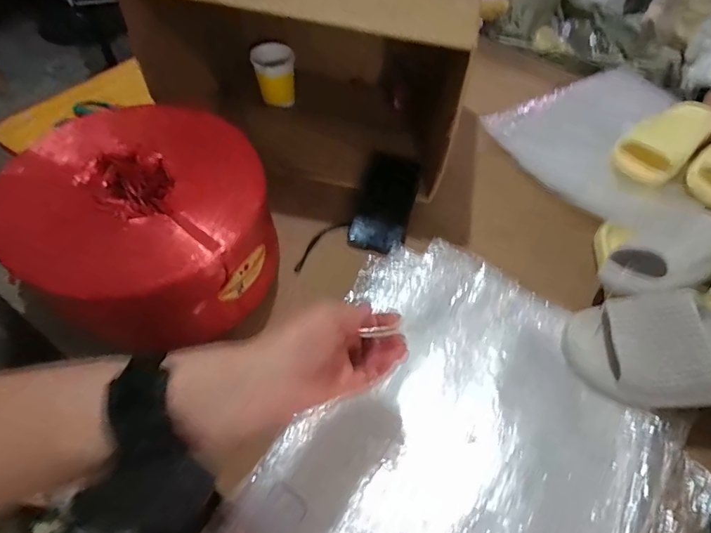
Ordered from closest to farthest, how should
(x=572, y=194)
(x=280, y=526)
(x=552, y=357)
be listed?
(x=280, y=526) → (x=552, y=357) → (x=572, y=194)

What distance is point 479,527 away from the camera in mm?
379

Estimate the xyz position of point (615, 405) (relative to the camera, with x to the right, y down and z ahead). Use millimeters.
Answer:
(278, 148, 446)

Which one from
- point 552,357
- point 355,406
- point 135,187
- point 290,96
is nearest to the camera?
point 355,406

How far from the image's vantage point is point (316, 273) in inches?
22.70

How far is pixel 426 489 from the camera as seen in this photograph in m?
0.40

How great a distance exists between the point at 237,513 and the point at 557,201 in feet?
1.91

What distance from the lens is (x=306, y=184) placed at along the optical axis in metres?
0.68

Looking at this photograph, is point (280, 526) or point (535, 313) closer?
point (280, 526)

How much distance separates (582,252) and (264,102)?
579mm

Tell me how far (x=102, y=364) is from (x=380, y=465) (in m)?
0.25

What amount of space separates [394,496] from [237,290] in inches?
10.18

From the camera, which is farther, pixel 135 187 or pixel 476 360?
pixel 135 187

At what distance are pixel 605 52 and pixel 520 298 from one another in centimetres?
111.2

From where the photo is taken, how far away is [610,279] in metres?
0.48

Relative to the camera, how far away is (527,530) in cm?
37.7

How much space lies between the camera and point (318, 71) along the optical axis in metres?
0.84

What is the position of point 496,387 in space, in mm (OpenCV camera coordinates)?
(153, 130, 462)

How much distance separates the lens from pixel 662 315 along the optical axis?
42.1cm

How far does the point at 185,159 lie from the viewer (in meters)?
0.53

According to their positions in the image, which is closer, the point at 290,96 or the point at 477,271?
the point at 477,271

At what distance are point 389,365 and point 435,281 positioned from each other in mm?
181

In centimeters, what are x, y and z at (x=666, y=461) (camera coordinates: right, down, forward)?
(30.8, 19.2, 41.0)
